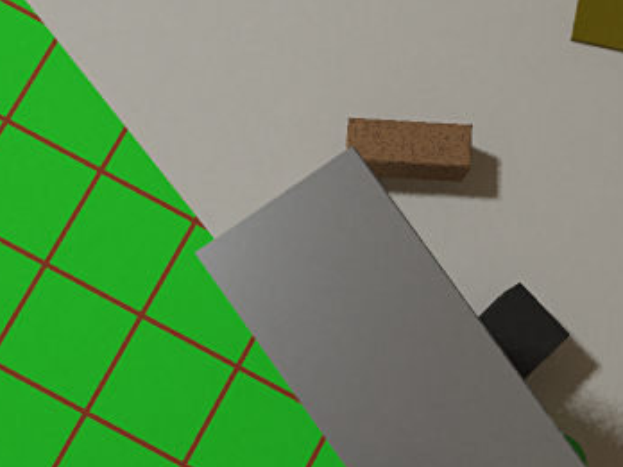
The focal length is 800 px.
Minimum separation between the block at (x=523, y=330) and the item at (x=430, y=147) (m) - 0.052 m
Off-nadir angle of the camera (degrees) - 12 deg
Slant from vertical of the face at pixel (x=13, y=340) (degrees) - 90 deg
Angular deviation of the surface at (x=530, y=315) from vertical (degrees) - 90 deg
